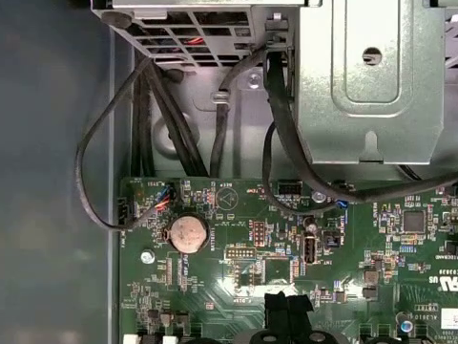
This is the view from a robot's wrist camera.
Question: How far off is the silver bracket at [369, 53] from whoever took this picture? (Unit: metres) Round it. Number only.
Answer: 0.12

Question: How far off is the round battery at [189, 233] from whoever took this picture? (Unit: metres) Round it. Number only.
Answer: 0.20

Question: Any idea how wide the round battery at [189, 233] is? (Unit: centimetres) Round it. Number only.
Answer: 2

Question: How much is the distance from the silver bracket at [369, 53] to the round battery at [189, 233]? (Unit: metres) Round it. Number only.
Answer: 0.13

